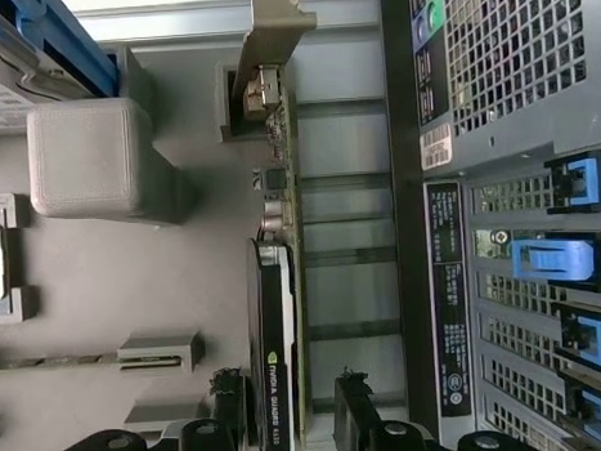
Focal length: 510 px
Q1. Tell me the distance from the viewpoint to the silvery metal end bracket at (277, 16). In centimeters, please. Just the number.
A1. 14.5

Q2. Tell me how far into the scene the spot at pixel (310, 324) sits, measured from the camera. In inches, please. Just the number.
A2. 10.7

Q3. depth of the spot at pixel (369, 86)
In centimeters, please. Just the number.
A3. 27.5

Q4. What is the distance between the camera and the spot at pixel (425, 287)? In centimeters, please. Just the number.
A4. 26.1

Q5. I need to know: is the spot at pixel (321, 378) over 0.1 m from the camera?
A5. yes

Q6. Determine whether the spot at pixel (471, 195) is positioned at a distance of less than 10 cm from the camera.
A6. no

